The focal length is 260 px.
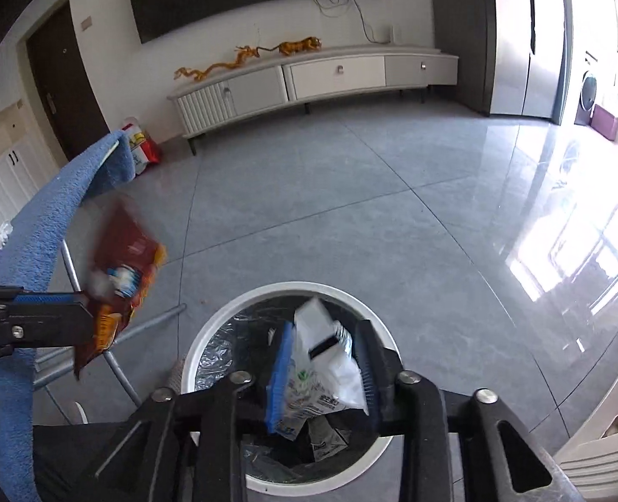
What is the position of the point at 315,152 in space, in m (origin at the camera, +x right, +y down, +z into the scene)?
(0.023, -0.419, 1.067)

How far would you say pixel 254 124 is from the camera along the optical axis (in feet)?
4.74

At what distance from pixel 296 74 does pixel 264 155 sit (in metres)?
0.53

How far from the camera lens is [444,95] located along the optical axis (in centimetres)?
149.5

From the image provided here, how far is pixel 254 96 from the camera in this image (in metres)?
1.21

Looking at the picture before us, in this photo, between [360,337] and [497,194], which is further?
[497,194]

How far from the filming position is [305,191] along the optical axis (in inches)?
34.59

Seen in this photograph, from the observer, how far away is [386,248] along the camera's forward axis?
0.65m

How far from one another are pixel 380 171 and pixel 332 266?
1.514 feet

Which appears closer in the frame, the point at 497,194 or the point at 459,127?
the point at 497,194

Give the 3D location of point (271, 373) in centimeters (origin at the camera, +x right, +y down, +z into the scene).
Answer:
(-1.3, 4.0, 7.9)

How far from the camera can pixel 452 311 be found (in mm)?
495

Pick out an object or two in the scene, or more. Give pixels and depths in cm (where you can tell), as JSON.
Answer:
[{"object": "white low cabinet", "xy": [318, 82], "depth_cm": 123.3}, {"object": "blurred red-brown snack wrapper", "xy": [123, 268]}, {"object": "blue towel", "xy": [42, 234]}, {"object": "white printed packet", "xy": [331, 353]}, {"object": "metal rack", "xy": [119, 374], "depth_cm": 31.9}]

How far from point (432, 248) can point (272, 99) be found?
116.3 cm

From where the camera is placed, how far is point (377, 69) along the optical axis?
3.995 feet

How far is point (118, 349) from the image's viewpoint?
0.57 m

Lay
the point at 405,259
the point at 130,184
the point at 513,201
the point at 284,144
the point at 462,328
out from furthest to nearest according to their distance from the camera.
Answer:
1. the point at 130,184
2. the point at 284,144
3. the point at 513,201
4. the point at 405,259
5. the point at 462,328

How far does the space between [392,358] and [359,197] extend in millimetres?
763
